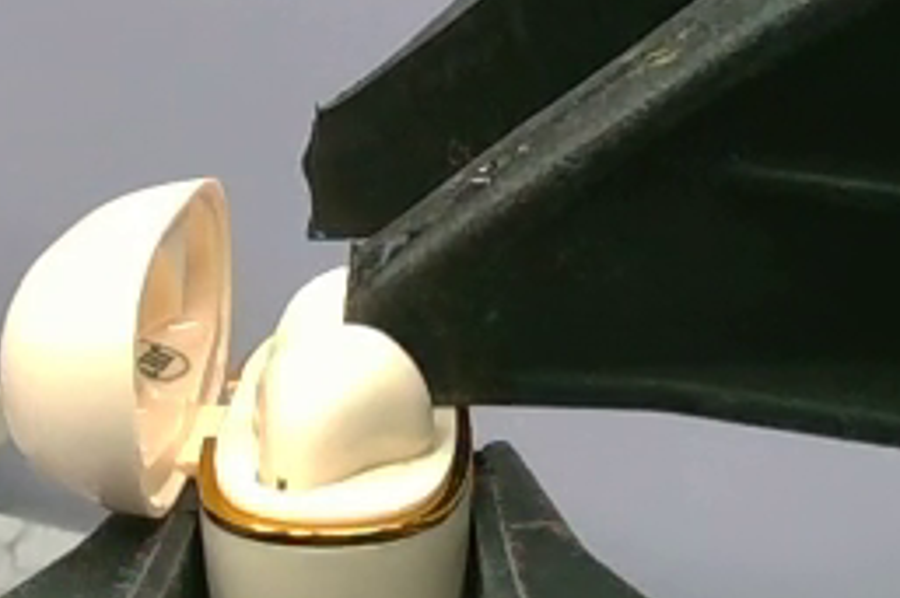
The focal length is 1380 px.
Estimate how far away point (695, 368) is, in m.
0.12
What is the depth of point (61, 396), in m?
0.10
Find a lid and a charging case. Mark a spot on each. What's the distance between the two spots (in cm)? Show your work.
Lid: at (113, 330), depth ≈ 10.4 cm
Charging case: at (323, 463), depth ≈ 10.8 cm
Gap in the image plane ≈ 1.9 cm
Depth gap = 10.8 − 10.4 = 0.4 cm
Distance = √(gap in the image plane² + depth gap²) = √(1.9² + 0.4²) = 1.9 cm
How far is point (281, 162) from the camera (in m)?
0.80
